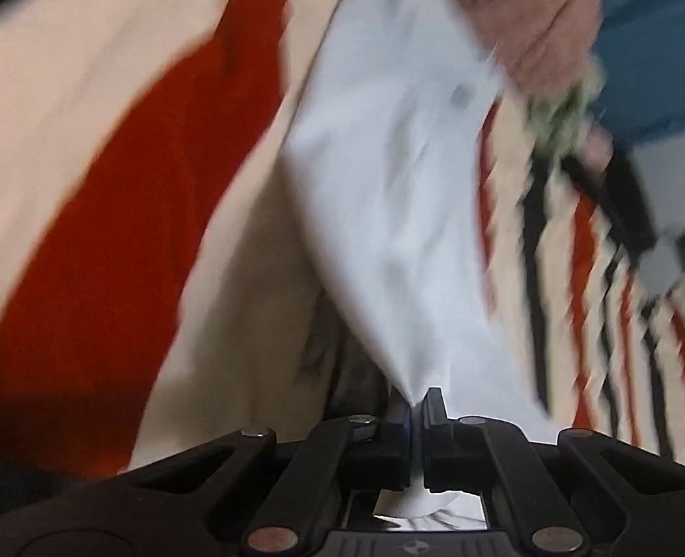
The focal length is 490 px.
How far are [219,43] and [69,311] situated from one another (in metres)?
0.21

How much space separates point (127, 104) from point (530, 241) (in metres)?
0.67

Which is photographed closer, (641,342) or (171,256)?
(171,256)

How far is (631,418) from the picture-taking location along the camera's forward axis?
95.5 centimetres

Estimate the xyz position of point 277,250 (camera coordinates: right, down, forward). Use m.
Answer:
(-0.043, -0.018, 0.314)

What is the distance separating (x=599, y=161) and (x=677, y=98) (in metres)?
0.64

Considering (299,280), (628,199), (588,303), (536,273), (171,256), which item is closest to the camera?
(171,256)

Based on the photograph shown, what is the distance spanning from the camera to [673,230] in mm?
1684

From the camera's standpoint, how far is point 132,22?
10.02 inches

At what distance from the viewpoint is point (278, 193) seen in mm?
325

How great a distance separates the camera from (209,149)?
0.934 ft

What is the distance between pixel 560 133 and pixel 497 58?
0.45m

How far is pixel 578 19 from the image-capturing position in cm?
111.3

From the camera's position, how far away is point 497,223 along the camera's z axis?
2.163ft

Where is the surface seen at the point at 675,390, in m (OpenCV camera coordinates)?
(0.976, 0.340, 1.154)

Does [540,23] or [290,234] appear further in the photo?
[540,23]

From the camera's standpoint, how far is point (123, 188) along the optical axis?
24.1 cm

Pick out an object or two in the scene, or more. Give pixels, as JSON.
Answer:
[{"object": "white garment", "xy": [400, 192]}]
